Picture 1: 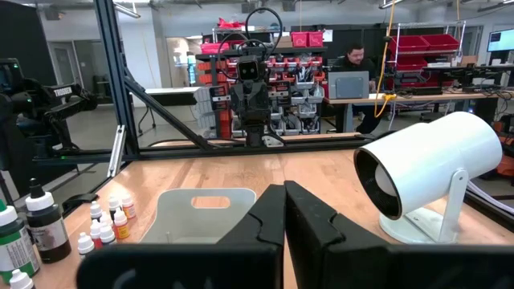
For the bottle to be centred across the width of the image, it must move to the right.
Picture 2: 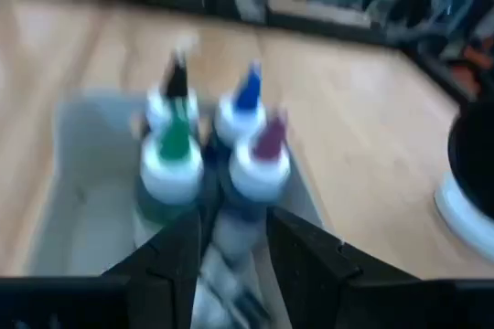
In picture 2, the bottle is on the left.
